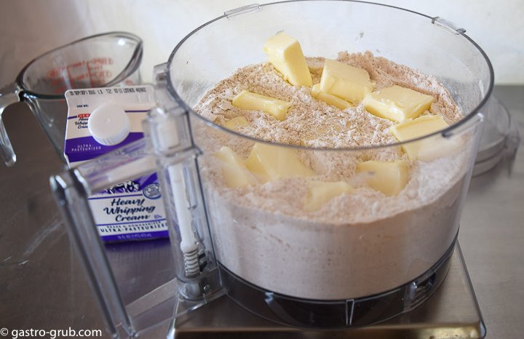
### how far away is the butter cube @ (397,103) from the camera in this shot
I'd estimate 588 millimetres.

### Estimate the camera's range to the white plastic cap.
Approximately 591 millimetres.

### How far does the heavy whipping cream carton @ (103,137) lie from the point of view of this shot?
Looks like 590 millimetres.

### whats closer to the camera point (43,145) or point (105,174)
Pretty sure it's point (105,174).

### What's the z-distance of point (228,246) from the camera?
544 millimetres, roughly.

